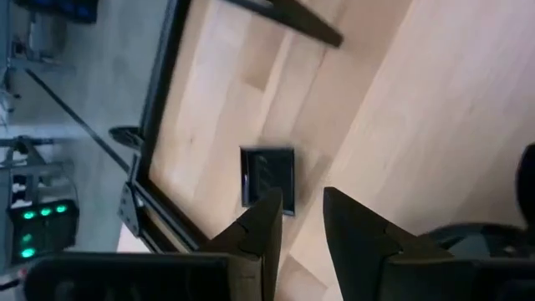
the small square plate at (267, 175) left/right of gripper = left
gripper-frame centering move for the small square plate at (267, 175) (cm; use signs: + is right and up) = (-1, -6)
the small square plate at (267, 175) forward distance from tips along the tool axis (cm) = 15
